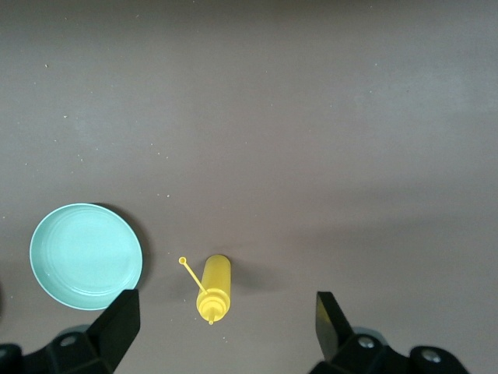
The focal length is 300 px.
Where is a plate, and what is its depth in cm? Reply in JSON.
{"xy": [85, 252], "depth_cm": 55.0}
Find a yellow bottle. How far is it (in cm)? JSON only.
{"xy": [213, 298], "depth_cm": 40.9}
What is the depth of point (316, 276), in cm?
56.4
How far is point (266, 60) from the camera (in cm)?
51.2
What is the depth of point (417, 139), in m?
0.533
